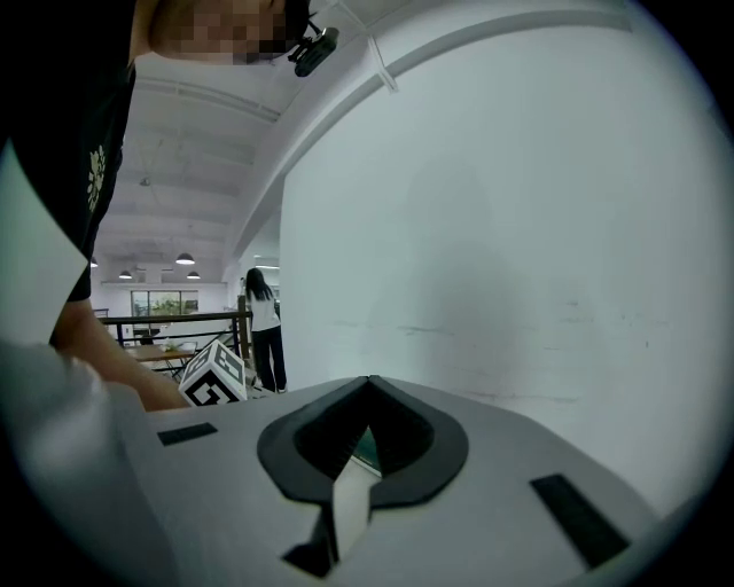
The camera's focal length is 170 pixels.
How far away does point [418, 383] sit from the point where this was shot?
Roughly 45.3 centimetres

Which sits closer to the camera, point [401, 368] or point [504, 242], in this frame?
Point [504, 242]

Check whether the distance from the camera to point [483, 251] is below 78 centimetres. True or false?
True

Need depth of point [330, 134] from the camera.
Roughly 77.1 centimetres

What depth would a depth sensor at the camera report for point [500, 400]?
Roughly 30.5 centimetres

